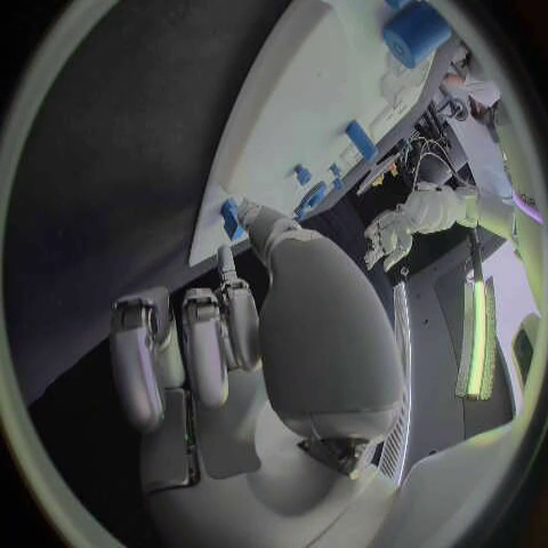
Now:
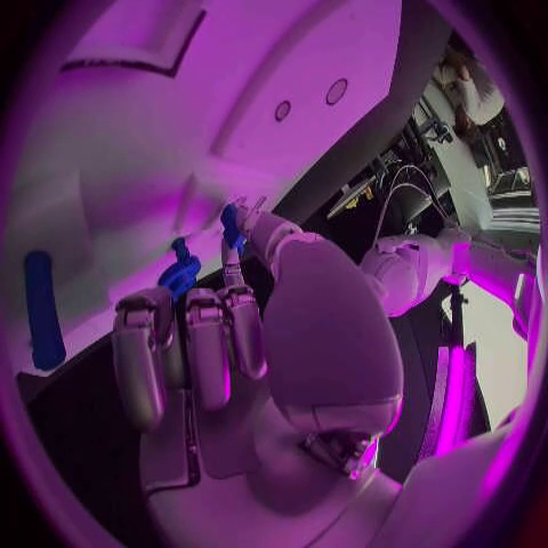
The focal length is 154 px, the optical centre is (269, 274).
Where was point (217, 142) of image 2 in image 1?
[371, 124]
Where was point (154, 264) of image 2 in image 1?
[319, 175]
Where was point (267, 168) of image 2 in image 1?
[372, 138]
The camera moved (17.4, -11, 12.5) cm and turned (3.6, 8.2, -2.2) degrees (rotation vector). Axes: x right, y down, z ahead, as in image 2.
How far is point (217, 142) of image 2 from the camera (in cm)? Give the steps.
In image 1: (371, 124)
Lens distortion: too large to triangulate
Depth by eye ≈ 7.6 cm
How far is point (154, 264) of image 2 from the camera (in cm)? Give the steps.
In image 1: (319, 175)
Lens distortion: too large to triangulate
Depth by eye ≈ 13.2 cm
